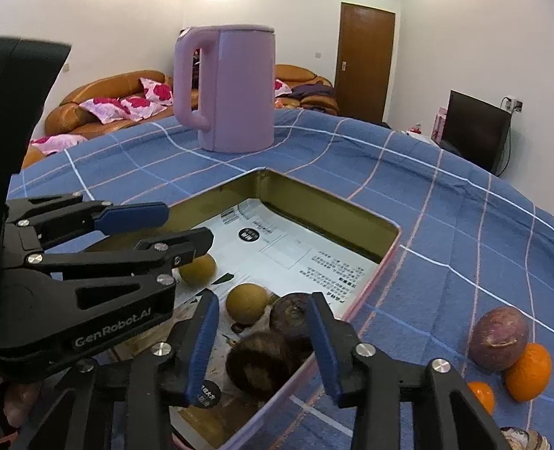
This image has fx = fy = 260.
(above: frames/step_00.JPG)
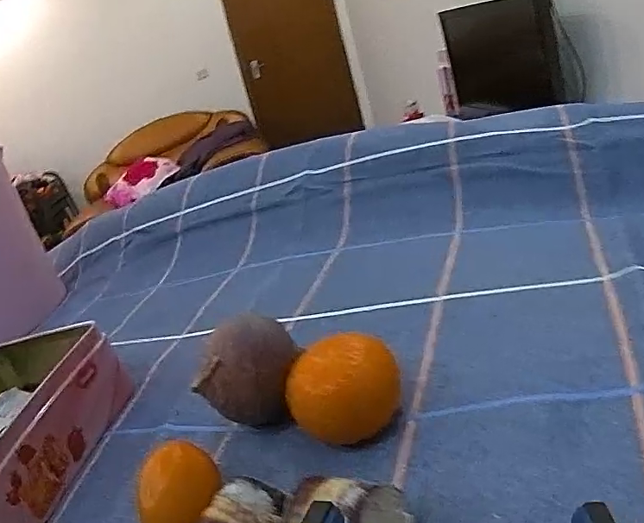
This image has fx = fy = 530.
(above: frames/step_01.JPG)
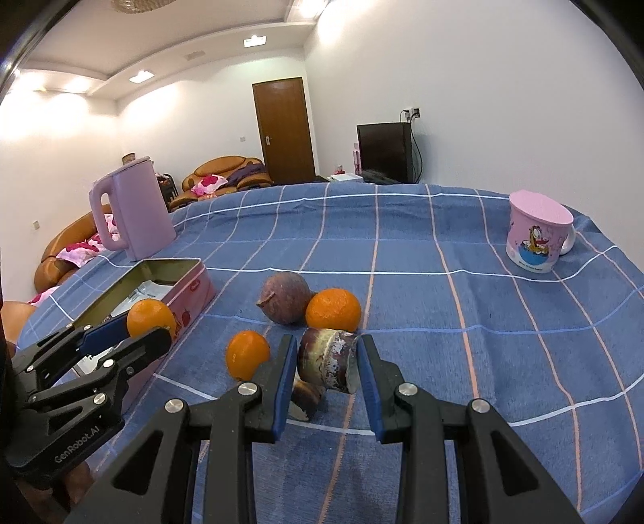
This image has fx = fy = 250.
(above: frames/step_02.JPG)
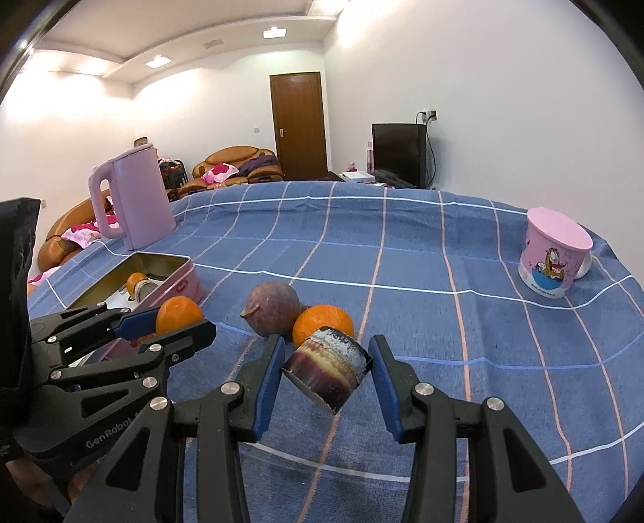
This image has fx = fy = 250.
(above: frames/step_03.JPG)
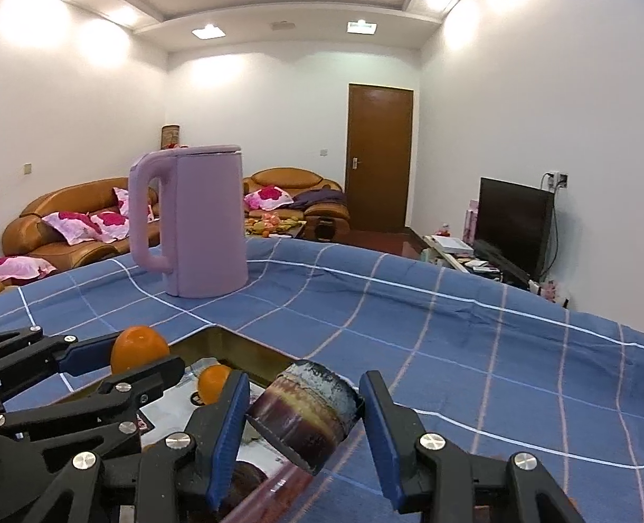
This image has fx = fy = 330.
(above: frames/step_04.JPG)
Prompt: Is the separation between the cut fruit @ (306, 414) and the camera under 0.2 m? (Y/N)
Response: Y.

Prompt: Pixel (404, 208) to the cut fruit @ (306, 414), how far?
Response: 4.567 m.

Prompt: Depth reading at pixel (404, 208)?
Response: 4.433 m.

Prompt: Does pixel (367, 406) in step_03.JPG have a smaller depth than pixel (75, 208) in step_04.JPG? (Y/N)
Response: Y.

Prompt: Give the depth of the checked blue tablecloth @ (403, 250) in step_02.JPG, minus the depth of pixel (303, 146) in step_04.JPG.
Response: -3.853 m.

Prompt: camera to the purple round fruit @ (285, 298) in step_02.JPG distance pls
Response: 0.202 m.

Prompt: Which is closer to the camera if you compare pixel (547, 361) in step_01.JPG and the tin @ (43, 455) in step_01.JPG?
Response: Pixel (547, 361) in step_01.JPG.

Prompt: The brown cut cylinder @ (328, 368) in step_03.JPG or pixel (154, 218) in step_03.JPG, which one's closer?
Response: The brown cut cylinder @ (328, 368) in step_03.JPG.

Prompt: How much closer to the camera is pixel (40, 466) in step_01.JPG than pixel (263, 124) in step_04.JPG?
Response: 3.850 m.

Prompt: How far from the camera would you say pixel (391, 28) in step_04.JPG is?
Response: 3.204 m.

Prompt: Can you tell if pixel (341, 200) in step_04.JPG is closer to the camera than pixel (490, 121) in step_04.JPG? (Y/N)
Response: N.

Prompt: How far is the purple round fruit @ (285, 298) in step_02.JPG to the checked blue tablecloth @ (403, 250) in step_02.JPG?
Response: 0.188 m.

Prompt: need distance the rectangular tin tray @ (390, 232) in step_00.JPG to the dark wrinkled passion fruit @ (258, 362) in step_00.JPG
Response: 0.140 m.

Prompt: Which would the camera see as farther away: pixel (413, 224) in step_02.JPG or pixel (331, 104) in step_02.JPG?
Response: Pixel (331, 104) in step_02.JPG.

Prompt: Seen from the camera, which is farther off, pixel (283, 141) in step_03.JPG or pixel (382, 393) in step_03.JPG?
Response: Pixel (283, 141) in step_03.JPG.

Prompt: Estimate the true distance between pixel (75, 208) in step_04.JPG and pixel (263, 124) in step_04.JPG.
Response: 2.689 m.

